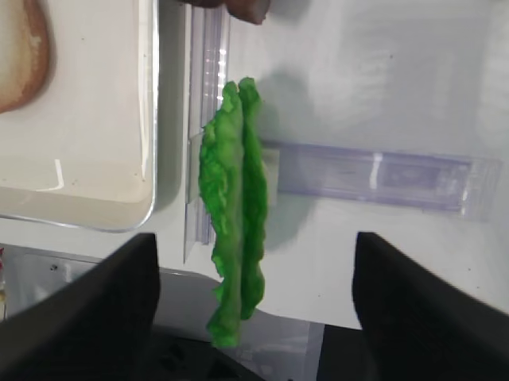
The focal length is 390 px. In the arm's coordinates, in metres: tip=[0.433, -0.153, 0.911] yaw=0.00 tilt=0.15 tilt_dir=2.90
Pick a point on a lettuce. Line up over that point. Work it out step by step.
Lettuce: at (232, 215)
Spot straight below the gripper: (268, 209)
Offset right in the picture ≈ -0.010 m
Offset up in the picture ≈ 0.007 m
Picture right, in the arm's axes = (cos(yaw), sin(yaw)) = (cos(0.00), sin(0.00)) = (1.000, 0.000)
Picture up, in the arm's axes = (-sin(yaw), cos(yaw)) = (0.000, 1.000)
Move = offset right * picture right + offset up * picture up = -0.010 * (1.000, 0.000) + 0.007 * (0.000, 1.000) = (-0.010, 0.007) m
New position = tip + move = (0.433, -0.153) + (-0.010, 0.007) = (0.423, -0.146) m
Length of the move = sqrt((-0.010)^2 + 0.007^2) = 0.012 m
Already lined up (within 0.02 m)? 0.012 < 0.02, so yes
